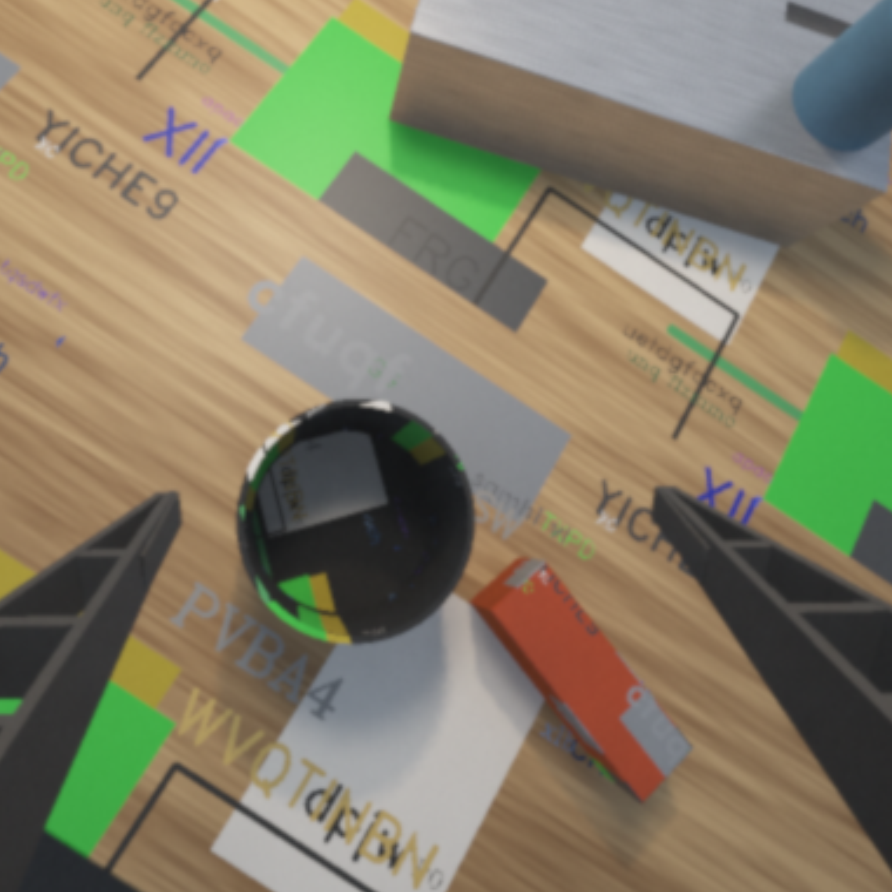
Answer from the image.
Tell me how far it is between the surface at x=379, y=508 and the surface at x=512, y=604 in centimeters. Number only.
6.9
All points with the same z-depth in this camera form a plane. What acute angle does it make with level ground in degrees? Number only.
15
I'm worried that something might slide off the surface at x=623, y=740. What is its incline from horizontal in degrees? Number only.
0
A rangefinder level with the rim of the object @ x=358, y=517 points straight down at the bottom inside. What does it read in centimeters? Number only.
6.6
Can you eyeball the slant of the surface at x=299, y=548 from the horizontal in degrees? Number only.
0
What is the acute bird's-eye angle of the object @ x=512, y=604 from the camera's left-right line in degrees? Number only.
50
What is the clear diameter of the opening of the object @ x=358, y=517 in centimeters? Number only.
7.6
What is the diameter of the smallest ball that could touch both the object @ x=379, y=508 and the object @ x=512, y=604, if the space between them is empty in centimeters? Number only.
2.5
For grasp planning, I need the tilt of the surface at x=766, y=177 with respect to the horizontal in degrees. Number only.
90
